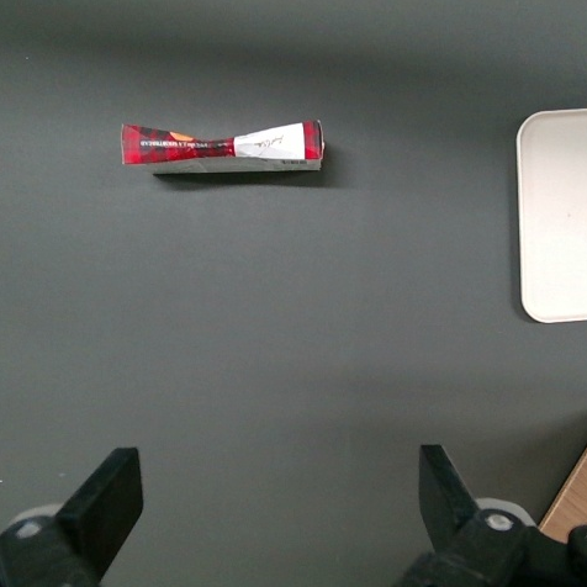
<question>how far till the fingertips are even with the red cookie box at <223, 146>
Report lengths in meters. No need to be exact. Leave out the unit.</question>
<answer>0.36</answer>
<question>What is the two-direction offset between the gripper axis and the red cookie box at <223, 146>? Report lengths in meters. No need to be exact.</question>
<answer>left 0.08, up 0.15</answer>
